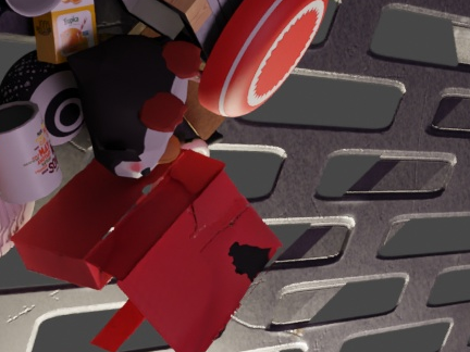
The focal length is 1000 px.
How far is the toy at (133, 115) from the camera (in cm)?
113.6
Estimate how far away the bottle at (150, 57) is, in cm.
120.7
